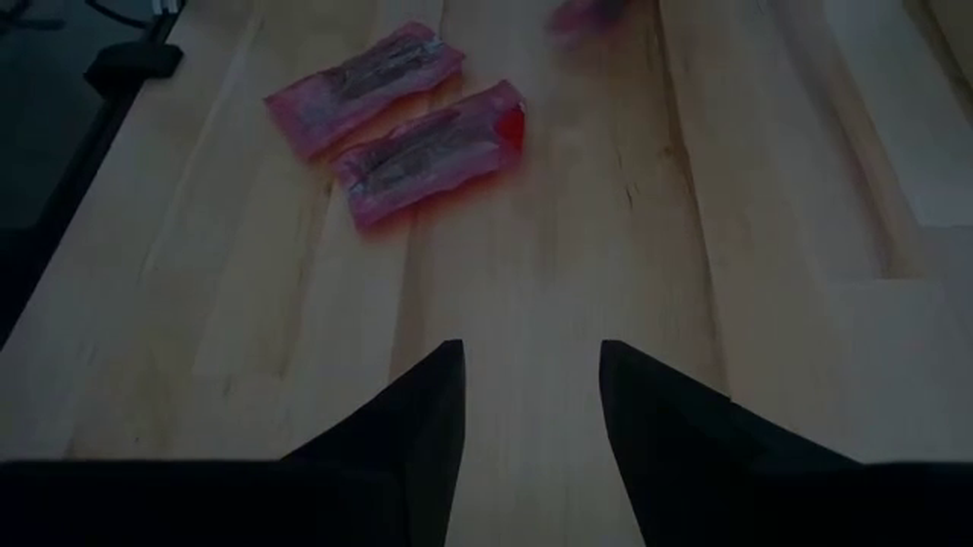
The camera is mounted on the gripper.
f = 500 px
What's the hand-relative offset to the small shiny red candy packet seen at (326, 105), in centimetres? No need to be exact. Reply in plain English.
Head 11 cm left, 5 cm up and 21 cm forward.
